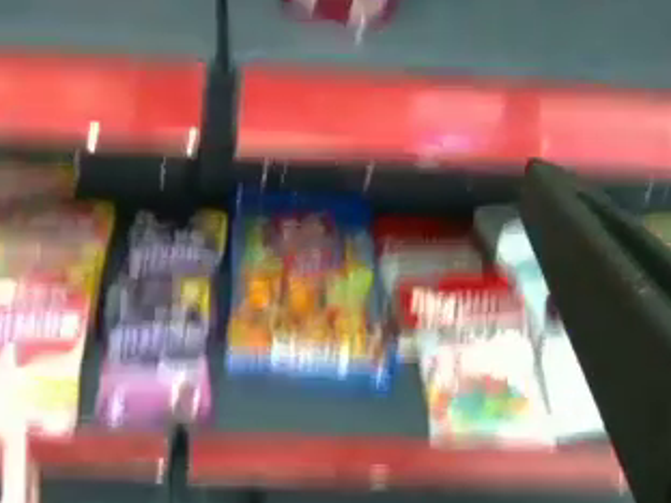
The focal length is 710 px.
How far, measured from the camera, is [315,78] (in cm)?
34.0

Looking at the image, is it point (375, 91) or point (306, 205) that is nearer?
point (375, 91)

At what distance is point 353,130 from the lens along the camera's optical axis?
356 mm

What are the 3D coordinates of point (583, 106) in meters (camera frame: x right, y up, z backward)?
(0.120, 0.072, -0.371)

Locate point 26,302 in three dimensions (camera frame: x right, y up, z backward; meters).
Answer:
(-0.295, -0.050, -0.634)

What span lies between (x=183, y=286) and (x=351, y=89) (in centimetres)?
41.3

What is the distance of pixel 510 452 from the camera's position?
2.366ft

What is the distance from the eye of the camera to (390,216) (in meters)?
0.852

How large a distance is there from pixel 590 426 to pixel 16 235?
596 millimetres

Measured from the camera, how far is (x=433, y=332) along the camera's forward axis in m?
0.729

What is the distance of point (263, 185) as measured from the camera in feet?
2.545

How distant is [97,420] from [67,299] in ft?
0.389

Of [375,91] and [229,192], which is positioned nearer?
[375,91]

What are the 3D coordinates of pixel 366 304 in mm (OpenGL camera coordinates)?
(29, -53, -736)

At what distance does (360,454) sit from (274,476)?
0.083m

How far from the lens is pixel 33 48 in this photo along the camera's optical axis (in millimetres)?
312

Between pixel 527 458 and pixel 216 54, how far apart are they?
1.770 feet

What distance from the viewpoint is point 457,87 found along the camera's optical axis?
0.354m

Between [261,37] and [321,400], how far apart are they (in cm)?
41.8

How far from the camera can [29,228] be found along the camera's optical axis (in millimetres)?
686

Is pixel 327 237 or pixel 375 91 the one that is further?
pixel 327 237
